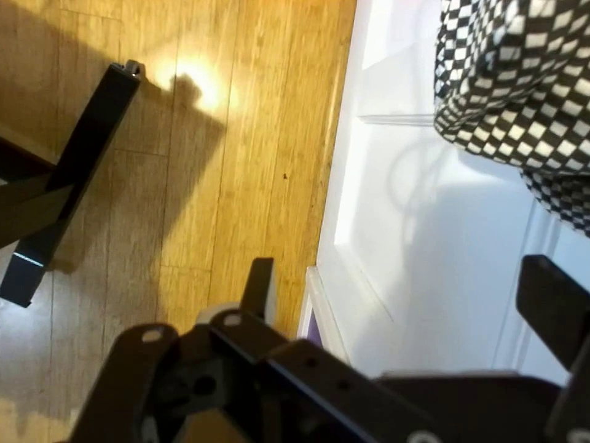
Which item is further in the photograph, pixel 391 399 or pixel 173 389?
pixel 173 389

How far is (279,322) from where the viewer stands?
4.532 ft

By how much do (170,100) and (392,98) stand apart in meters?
0.688

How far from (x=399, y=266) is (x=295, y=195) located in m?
0.705

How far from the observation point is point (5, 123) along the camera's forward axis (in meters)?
1.192

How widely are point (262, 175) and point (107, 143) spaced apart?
40.1 centimetres

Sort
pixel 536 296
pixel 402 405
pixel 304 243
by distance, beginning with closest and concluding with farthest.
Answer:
1. pixel 402 405
2. pixel 536 296
3. pixel 304 243

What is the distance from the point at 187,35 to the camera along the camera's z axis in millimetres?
1176

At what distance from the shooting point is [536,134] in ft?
0.681

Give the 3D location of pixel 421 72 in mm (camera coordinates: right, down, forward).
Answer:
(173, -203, 612)

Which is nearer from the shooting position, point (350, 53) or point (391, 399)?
point (391, 399)

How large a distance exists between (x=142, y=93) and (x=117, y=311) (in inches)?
24.56

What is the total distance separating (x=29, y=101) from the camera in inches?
46.58

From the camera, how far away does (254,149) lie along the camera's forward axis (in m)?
1.252

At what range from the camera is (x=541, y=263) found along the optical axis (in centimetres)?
14.4

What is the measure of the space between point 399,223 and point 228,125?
726 mm

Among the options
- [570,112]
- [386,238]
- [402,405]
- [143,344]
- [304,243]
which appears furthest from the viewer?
[304,243]

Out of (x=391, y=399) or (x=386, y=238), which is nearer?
(x=391, y=399)

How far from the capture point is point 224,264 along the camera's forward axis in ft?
4.339

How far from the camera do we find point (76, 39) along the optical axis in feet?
3.807

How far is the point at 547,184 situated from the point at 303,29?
41.77 inches

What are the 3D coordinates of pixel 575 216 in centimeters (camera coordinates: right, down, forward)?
(15.9, -0.3, 24.9)

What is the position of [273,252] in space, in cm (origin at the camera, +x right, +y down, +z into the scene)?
(-6.3, 9.1, 132.3)
